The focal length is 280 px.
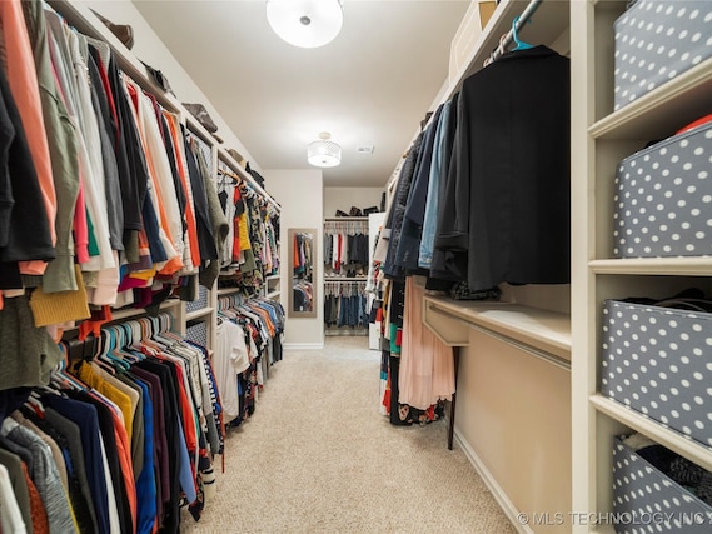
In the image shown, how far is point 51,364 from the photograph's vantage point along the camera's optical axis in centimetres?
59

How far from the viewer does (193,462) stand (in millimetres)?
1137

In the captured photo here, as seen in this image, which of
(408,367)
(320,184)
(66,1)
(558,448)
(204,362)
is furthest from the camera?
(320,184)

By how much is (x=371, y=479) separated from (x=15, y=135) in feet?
6.23

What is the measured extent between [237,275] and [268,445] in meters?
1.22

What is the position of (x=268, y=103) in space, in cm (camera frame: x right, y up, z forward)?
(-77, 143, 243)

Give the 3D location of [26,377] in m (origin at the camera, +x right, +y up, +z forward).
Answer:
(-0.67, -0.22, 0.55)

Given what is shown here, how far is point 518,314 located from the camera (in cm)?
102

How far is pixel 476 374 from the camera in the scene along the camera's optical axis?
1.72 m

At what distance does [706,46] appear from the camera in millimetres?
471

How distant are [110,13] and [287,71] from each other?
1007 millimetres

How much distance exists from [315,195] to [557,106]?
3.46m

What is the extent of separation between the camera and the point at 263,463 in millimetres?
1660

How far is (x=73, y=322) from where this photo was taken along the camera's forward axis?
0.67 meters

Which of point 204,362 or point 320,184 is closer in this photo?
point 204,362

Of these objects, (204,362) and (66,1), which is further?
(204,362)

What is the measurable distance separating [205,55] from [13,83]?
69.1 inches

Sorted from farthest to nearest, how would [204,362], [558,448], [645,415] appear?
[204,362] → [558,448] → [645,415]

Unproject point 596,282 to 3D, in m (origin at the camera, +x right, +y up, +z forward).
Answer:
(0.53, -0.03, 0.64)

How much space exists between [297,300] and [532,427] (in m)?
3.28

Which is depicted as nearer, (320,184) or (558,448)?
(558,448)

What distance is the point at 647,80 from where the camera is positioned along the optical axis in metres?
0.55

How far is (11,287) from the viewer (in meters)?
0.50
